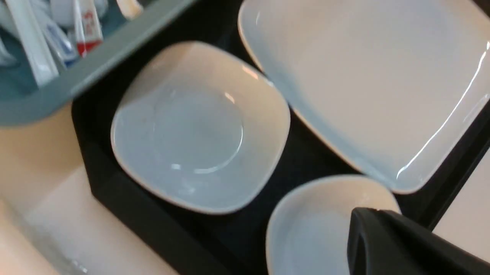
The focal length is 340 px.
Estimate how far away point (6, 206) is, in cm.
24.0
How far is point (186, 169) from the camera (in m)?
0.273
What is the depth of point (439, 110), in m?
0.350
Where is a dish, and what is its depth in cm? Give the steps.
Position in the image: (200, 130)
Edge pixels: (128, 89), (273, 169)
Apparent size = √((273 − 128)² + (169 − 89)²) = 166 px
True size ≈ 12.6 cm
Depth = focal length × true size ÷ apparent size = 340 × 12.6 ÷ 166 = 25.8 cm
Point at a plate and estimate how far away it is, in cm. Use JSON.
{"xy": [307, 237], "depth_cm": 29.5}
